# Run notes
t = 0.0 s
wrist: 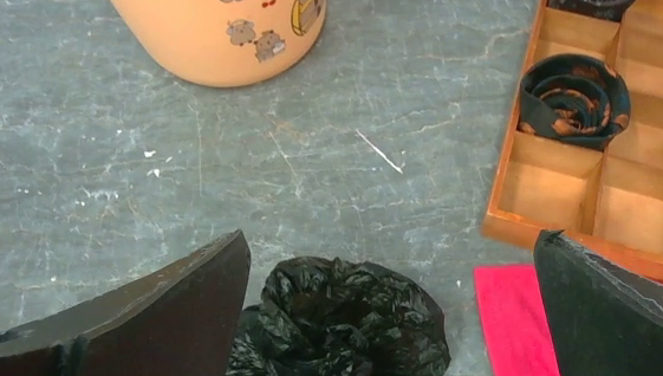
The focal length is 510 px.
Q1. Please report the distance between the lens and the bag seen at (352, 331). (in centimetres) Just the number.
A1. 36.0

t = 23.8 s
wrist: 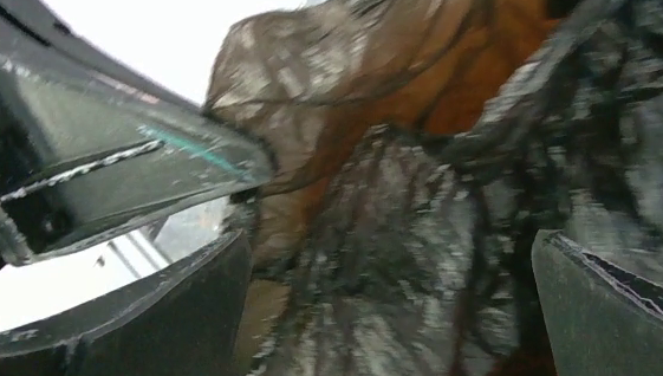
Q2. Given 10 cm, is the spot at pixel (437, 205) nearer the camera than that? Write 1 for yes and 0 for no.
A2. 0

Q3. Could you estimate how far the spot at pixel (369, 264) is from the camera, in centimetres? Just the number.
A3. 19.7

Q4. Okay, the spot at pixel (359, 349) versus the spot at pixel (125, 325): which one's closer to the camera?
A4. spot at pixel (125, 325)

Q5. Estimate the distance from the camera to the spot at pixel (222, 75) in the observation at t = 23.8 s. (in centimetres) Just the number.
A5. 16.6

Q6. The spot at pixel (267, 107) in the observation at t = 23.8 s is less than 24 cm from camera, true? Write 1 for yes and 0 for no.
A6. 1

